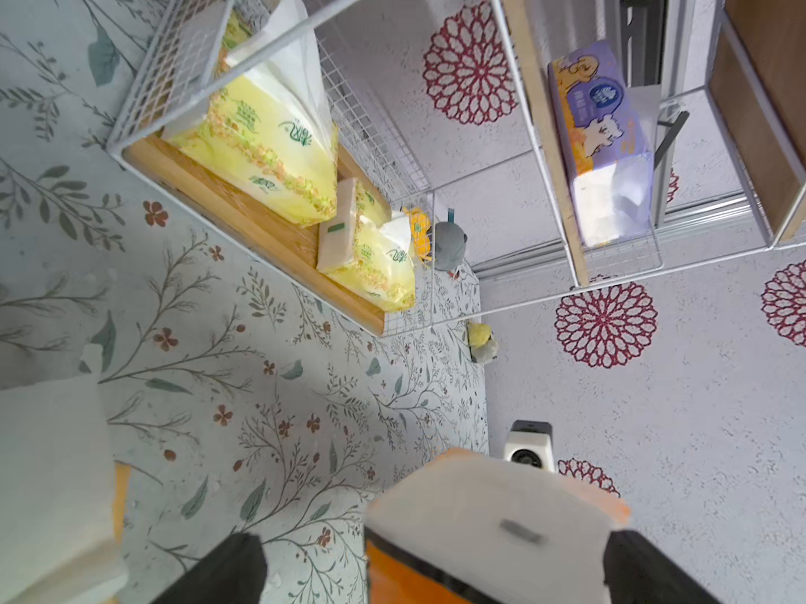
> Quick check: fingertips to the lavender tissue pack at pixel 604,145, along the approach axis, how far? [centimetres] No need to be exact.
27 cm
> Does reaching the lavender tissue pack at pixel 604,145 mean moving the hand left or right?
right
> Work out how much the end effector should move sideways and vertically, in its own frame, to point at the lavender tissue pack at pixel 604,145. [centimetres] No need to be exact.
13 cm to the right, 8 cm up
